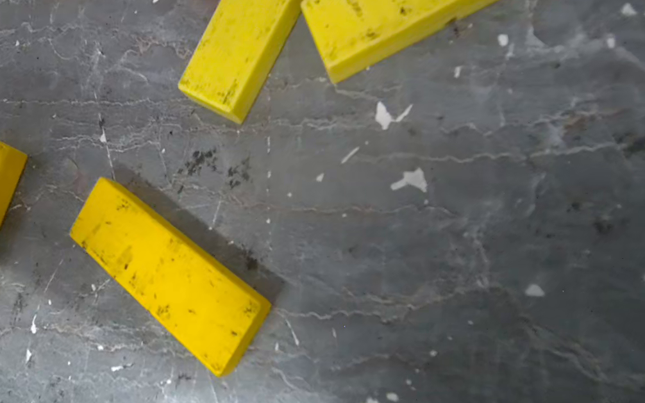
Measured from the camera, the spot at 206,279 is 15.5 cm away.
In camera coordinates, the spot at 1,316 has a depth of 18.4 cm.
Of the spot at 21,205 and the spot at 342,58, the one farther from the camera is the spot at 21,205.
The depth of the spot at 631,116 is 15.6 cm.
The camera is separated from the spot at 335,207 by 16.5 cm.
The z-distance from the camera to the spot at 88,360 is 17.2 cm.
